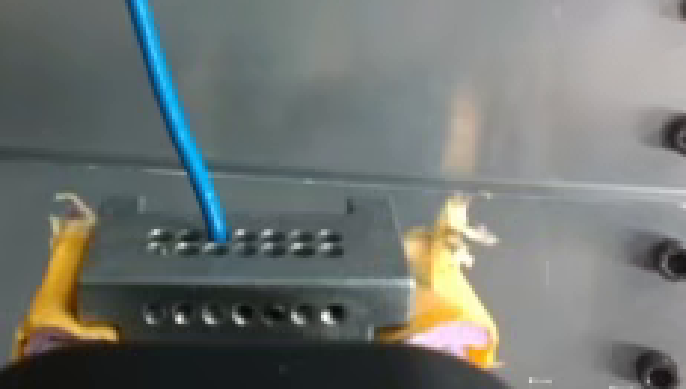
Taking the spot at pixel (46,340) as the reference, how far behind it is the spot at pixel (360,120) in depth? Roughly is fine.
118mm
How far does the spot at pixel (378,75) lie from the point of view of this shot? Roughly is fine.
229mm
I'm wondering how far the spot at pixel (46,340) is from the spot at pixel (378,75). Roughly is fine.
134mm
Figure out whether the spot at pixel (426,378) or the spot at pixel (218,37) is nearer the camera.
The spot at pixel (426,378)
Tell me the distance from the camera to the spot at pixel (236,37). Roughly is fine.
230mm
I want to know how far the spot at pixel (396,28) is from the camera. Roughly is fine.
225mm
